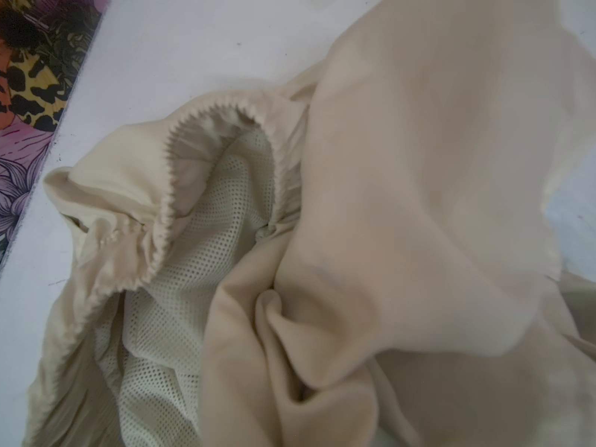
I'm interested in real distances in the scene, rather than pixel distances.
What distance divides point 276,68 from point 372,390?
0.589ft

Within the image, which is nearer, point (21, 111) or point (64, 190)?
point (64, 190)

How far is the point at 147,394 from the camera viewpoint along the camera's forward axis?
0.112 m

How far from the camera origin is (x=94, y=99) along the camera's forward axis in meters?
0.180

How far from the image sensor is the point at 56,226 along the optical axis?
17.6 centimetres

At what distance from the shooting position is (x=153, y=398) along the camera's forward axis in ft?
0.371

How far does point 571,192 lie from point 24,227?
0.363m

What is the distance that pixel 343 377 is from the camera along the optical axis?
0.063 m

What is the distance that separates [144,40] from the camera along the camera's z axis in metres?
0.181

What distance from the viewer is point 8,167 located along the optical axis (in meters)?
0.207

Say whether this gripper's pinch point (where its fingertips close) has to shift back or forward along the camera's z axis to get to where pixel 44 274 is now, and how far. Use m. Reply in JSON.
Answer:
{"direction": "forward", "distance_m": 0.078}

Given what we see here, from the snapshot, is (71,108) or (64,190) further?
(71,108)

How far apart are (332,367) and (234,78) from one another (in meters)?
0.177

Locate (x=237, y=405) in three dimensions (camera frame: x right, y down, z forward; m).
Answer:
(-0.015, 0.041, 0.061)

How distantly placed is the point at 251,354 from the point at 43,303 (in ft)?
0.646

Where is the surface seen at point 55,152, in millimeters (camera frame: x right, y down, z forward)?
(-180, -49, 179)

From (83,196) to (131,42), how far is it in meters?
0.142

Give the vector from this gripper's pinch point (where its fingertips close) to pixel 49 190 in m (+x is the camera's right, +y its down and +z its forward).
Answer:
(-0.108, -0.062, 0.013)

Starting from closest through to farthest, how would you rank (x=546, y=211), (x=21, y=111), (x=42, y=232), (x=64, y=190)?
(x=64, y=190)
(x=546, y=211)
(x=42, y=232)
(x=21, y=111)

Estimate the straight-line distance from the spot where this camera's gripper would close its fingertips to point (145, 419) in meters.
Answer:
0.074

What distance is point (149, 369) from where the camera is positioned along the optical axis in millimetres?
111

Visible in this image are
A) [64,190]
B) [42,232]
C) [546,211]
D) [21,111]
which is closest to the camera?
[64,190]

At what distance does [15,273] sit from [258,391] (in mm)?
223

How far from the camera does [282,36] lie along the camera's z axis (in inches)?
6.80

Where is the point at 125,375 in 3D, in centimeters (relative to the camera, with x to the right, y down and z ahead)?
(-7.8, 6.4, 11.3)

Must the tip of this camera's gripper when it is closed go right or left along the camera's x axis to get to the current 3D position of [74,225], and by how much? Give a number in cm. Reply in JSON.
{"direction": "left", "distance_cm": 10.2}

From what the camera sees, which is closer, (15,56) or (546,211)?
(546,211)
